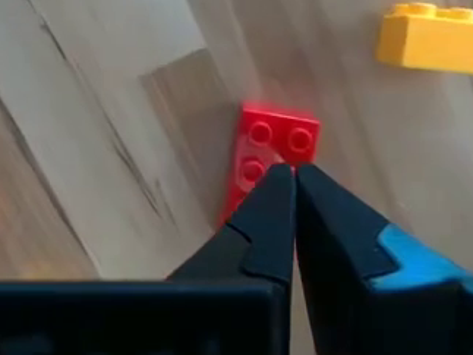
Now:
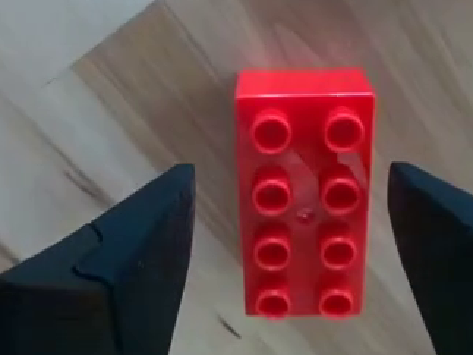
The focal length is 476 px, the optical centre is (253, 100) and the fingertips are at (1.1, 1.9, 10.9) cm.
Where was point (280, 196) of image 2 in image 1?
[258, 172]
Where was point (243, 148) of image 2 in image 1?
[243, 140]
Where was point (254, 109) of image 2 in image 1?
[251, 120]
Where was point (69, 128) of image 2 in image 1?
[126, 116]
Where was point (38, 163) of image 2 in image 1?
[98, 139]
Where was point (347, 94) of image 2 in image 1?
[305, 120]
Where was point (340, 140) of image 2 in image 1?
[297, 144]
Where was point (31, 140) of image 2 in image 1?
[98, 120]
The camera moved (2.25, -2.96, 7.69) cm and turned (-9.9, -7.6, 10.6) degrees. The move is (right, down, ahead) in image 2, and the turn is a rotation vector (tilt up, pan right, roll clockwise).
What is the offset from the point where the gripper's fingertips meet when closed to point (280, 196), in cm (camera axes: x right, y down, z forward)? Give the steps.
Same point in image 1: (258, 172)
Lens distortion: small
Corrected for the turn = (258, 172) rotated by (9.9, 7.6, -10.6) degrees = (327, 82)
Disparity in y = 82 - 196 = -114 px
Pixels from centre = 82 - 100 = -18 px
Depth = (focal length × move down - pixels from centre × move ahead) / disparity = (476 × (-2.96) - (-18) × 7.69) / (-114) = (-1408.96 - (-138.42)) / (-114) = -1270.54 / (-114) = 11.1 cm
Right of the camera = (x - centre x) × depth / focal length = (280 - 253) × 11.1 / 476 = 0.6 cm
Down from the camera = (y - centre y) × depth / focal length = (196 - 100) × 11.1 / 476 = 2.2 cm
Offset = (right, down, depth) - fingertips = (0.6, 2.2, 11.1) - (1.1, 1.9, 10.9) = (-0.5, 0.3, 0.2) cm
If I closed now, would that point be between the fingertips? yes
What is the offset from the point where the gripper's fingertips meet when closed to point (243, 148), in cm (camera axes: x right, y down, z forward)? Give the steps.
Same point in image 1: (243, 140)
Lens distortion: small
Corrected for the turn = (243, 140) rotated by (9.9, 7.6, -10.6) degrees = (306, 53)
Disparity in y = 53 - 148 = -95 px
Pixels from centre = 53 - 100 = -47 px
Depth = (focal length × move down - pixels from centre × move ahead) / disparity = (476 × (-2.96) - (-47) × 7.69) / (-95) = (-1408.96 - (-361.43)) / (-95) = -1047.53 / (-95) = 11.0 cm
Right of the camera = (x - centre x) × depth / focal length = (243 - 253) × 11.0 / 476 = -0.2 cm
Down from the camera = (y - centre y) × depth / focal length = (148 - 100) × 11.0 / 476 = 1.1 cm
Offset = (right, down, depth) - fingertips = (-0.2, 1.1, 11.0) - (1.1, 1.9, 10.9) = (-1.3, -0.8, 0.1) cm
If I closed now, would that point be between the fingertips? yes
